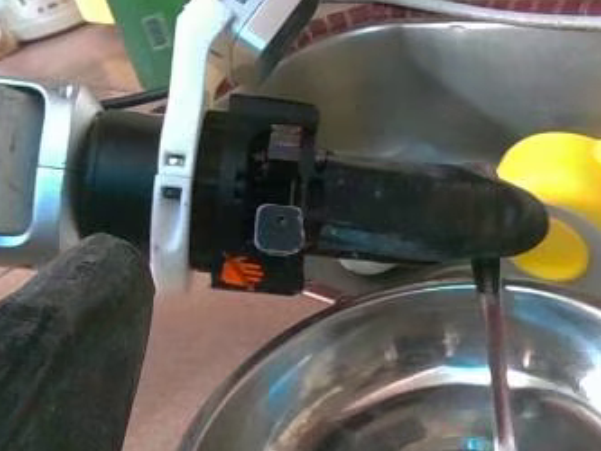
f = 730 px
<question>Farther one, the surface at [412, 83] or the surface at [455, 426]? Answer in a sentence.</question>
<answer>Of the two, the surface at [412, 83] and the surface at [455, 426], the farther is the surface at [412, 83].</answer>
<question>Report the depth value at the surface at [441, 210]. Answer in a sentence.</question>
<answer>The range from the camera to the surface at [441, 210] is 8 inches.</answer>
<question>Which is nearer to us in this shot, the fork at pixel [506, 448] or the surface at [513, 44]? Answer in a sentence.</question>
<answer>Comparing how far the fork at pixel [506, 448] and the surface at [513, 44] are from the camera, the nearer is the fork at pixel [506, 448].</answer>
<question>camera to the surface at [184, 44] distance pls
Answer in a sentence.</question>
<answer>The distance between the lens and the surface at [184, 44] is 8 inches.</answer>
